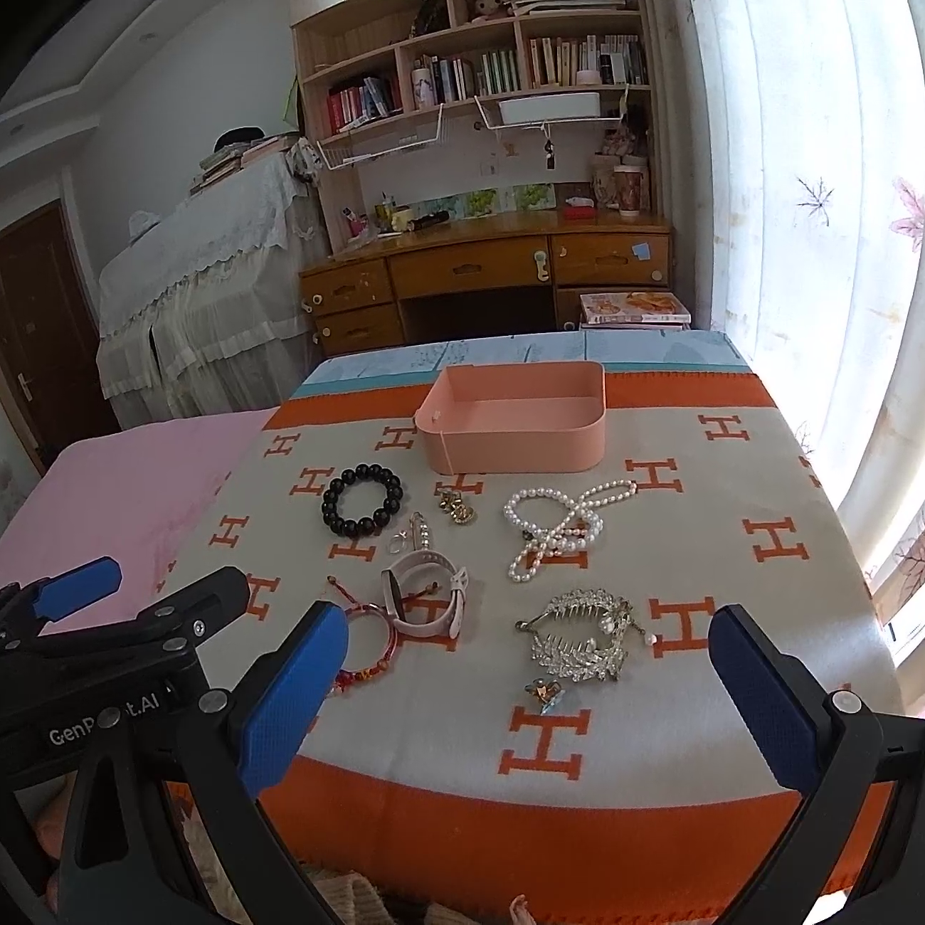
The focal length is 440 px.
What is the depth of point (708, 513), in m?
0.376
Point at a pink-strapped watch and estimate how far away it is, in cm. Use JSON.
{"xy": [427, 595], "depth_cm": 33.8}
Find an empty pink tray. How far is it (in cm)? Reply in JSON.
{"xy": [578, 445], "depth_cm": 42.7}
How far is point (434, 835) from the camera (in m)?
0.198
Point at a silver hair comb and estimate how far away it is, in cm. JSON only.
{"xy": [581, 632], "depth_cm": 30.3}
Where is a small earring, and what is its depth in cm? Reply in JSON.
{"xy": [544, 692], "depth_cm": 26.8}
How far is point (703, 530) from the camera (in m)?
0.361
